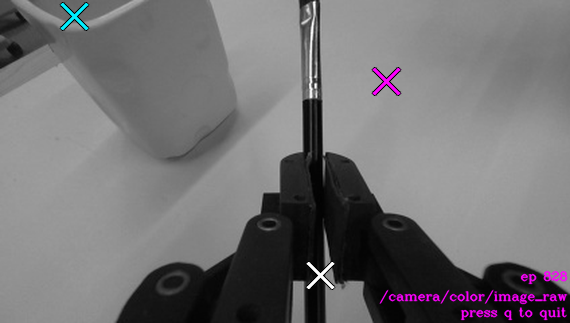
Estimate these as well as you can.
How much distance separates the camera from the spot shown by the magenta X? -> about 25.0 cm
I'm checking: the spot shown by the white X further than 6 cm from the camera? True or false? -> true
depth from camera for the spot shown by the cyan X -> about 18.1 cm
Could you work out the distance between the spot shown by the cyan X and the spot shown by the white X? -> about 21.1 cm
